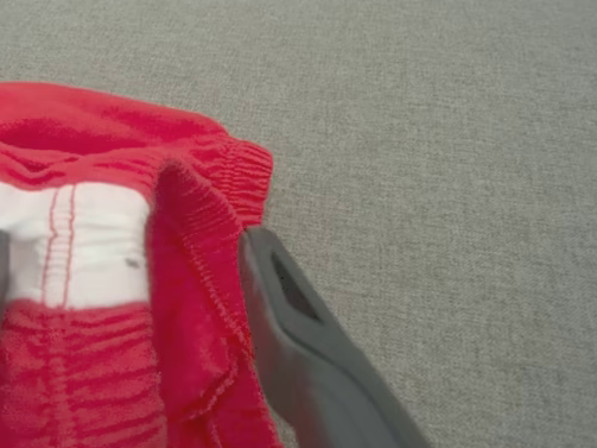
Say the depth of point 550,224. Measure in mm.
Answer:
210 mm
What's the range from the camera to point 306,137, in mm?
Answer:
223 mm
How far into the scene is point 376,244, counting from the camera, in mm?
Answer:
197 mm
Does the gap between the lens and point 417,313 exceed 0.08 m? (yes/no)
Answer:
yes
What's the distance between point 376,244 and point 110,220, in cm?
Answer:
11.3 cm
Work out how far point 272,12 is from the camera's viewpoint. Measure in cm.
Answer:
27.8 cm
